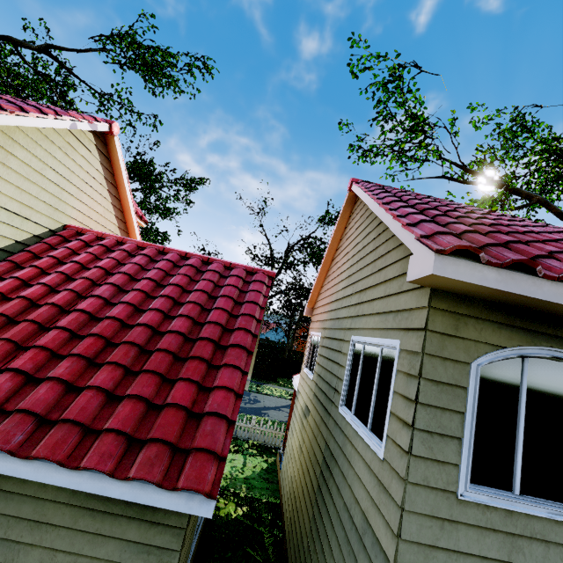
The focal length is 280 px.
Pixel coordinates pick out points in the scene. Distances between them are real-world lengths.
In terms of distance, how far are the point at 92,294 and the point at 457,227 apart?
19.8 feet

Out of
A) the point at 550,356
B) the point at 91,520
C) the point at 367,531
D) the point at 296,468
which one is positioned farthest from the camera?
the point at 296,468

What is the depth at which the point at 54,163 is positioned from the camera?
6270mm

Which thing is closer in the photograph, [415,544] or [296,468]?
[415,544]

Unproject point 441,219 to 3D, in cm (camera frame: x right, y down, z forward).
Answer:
(225, -88, 397)

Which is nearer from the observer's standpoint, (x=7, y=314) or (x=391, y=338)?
(x=391, y=338)

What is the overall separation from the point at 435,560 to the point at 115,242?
25.6ft

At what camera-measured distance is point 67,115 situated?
6082 millimetres

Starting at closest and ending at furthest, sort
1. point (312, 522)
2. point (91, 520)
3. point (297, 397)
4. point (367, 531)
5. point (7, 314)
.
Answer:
point (367, 531), point (91, 520), point (7, 314), point (312, 522), point (297, 397)

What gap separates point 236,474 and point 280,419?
8.61 m

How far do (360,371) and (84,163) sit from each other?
8096mm

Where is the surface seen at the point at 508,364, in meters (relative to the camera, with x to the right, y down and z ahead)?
(2.45, 0.90, 3.05)

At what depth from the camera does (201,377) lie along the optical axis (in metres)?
4.29

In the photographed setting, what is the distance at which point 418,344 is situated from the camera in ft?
10.1

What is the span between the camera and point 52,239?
635cm

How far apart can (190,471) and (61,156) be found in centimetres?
713

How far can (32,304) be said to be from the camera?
4.85 metres

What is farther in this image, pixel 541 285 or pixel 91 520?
pixel 91 520

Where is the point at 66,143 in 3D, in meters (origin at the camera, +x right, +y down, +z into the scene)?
(-4.93, -3.16, 6.46)

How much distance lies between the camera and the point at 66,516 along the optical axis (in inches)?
137

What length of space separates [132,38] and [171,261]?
42.0ft

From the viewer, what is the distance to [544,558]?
2.71 metres

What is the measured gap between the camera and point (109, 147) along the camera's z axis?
25.6 feet
